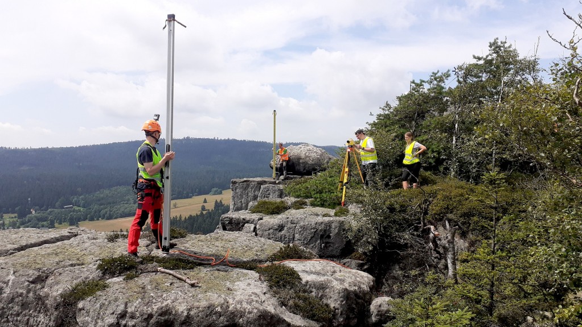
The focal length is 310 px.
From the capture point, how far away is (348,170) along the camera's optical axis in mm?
13500

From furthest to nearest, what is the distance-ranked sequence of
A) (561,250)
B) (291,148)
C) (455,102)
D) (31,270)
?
(291,148)
(455,102)
(31,270)
(561,250)

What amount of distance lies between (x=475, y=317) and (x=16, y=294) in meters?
8.67

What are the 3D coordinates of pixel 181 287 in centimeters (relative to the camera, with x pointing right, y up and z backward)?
(-197, -223, -564)

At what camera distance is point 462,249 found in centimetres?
969

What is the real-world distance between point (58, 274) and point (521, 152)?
28.7 ft

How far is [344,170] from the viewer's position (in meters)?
13.7

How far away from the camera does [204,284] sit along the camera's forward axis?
19.3 feet

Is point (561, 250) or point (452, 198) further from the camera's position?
point (452, 198)

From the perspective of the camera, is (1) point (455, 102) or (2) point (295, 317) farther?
(1) point (455, 102)

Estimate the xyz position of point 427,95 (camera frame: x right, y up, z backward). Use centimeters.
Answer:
(847, 422, -1942)

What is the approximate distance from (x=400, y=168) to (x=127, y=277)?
543 inches

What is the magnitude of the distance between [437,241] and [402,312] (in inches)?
150

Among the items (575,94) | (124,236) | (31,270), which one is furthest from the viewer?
(124,236)

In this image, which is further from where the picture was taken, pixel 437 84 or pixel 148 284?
pixel 437 84

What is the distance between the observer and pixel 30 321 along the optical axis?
5518 millimetres

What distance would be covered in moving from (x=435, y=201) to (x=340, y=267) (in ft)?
15.5

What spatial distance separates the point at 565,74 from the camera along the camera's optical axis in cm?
494

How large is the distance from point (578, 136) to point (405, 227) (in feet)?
22.0

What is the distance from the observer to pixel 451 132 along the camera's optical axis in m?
17.5

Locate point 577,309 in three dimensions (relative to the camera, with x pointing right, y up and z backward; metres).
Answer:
(4.12, -2.10, -4.52)

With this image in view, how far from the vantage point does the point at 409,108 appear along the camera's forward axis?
19.3 metres

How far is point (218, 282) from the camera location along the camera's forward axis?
235 inches
